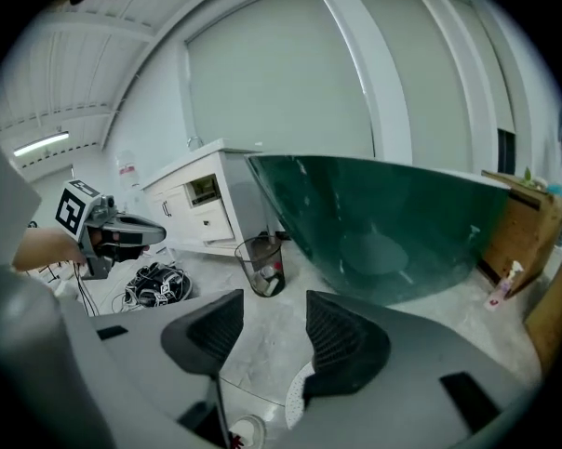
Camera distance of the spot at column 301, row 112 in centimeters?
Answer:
approx. 88.8 cm
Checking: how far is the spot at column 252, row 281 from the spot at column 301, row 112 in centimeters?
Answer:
approx. 119.0 cm
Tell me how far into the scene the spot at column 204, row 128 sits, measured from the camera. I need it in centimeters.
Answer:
approx. 112.4 cm
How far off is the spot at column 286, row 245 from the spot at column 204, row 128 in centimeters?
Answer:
approx. 138.2 cm
